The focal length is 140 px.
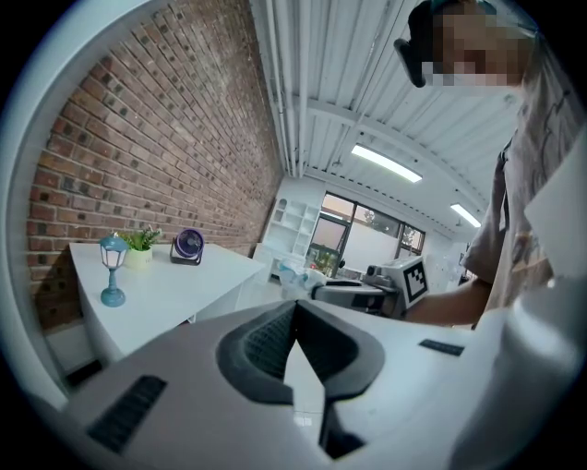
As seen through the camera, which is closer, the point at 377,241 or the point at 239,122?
the point at 239,122

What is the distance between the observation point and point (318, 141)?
2257mm

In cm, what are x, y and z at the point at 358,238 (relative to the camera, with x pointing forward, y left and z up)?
(354.7, -174.9, -10.0)

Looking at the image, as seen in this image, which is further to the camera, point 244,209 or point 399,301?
point 244,209

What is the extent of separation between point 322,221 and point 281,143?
2.113m

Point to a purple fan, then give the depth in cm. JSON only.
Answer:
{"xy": [187, 246], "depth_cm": 61.9}

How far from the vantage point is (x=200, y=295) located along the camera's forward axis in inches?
17.94

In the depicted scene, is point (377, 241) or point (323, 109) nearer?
point (323, 109)

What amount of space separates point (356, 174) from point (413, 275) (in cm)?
334.1

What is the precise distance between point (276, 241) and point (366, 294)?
2.946 metres

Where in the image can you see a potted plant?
[139, 243]

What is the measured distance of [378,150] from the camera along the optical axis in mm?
1884

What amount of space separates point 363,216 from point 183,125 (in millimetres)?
3937

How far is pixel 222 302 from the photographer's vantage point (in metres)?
0.952

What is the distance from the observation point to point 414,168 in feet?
6.090

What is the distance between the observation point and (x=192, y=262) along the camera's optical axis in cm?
66.7

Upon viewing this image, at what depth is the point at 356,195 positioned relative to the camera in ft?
11.186

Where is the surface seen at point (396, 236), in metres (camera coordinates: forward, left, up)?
(3.542, -3.010, -0.056)

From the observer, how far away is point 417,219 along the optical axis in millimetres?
3274
